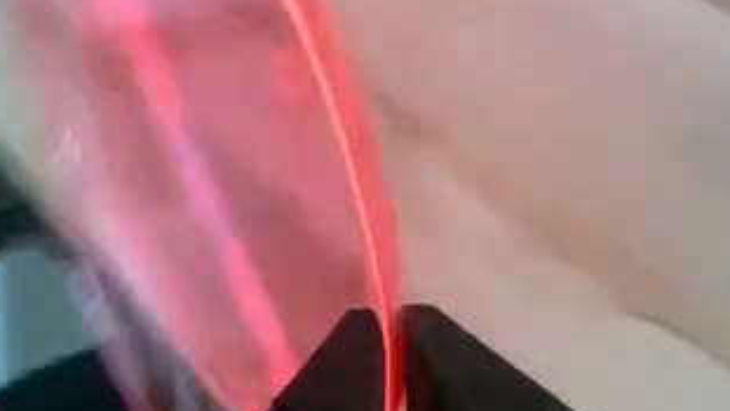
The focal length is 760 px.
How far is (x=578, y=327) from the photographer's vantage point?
149mm

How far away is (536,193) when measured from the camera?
0.474 feet

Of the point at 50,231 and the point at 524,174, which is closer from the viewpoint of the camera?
the point at 524,174

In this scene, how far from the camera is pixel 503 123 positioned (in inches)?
5.66

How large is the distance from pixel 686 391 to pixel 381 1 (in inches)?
3.64

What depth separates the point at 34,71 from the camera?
260mm

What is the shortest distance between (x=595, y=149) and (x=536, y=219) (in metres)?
0.019

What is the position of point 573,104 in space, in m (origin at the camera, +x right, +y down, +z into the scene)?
(0.036, -0.017, 0.133)

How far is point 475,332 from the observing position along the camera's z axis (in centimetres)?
16.8

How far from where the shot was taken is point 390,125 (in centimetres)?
16.3

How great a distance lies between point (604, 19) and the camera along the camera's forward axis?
0.124 m

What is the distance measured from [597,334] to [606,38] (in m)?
0.056

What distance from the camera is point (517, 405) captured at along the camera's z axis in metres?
0.075

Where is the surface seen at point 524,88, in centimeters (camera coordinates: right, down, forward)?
(2.8, -2.1, 13.8)

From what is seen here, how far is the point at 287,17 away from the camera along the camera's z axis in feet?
0.551

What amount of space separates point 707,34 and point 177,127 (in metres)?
0.137

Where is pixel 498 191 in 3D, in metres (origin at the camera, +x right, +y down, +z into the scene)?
(0.026, -0.003, 0.150)

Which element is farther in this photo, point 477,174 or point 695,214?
point 477,174

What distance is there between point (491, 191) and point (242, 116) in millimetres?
68

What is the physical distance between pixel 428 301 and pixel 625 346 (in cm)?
4.6

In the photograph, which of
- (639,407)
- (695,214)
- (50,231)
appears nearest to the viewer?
(695,214)

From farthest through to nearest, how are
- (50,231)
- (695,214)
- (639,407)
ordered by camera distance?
(50,231), (639,407), (695,214)
